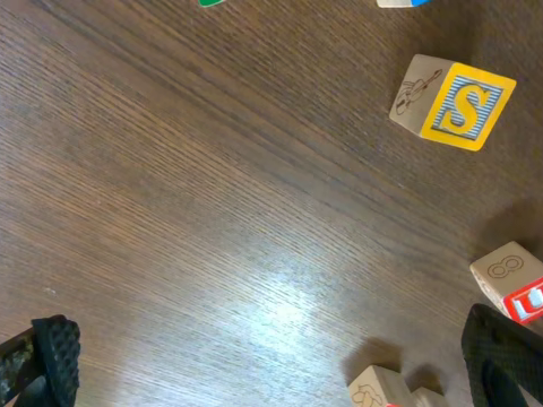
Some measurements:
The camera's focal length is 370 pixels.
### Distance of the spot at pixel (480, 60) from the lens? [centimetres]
17.0 cm

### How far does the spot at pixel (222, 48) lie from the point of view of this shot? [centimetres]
15.4 cm

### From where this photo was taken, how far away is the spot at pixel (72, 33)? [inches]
5.7 in

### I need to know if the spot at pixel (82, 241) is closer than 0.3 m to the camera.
Yes

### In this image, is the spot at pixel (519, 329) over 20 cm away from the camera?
No

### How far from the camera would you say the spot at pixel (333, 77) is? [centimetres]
16.6 cm

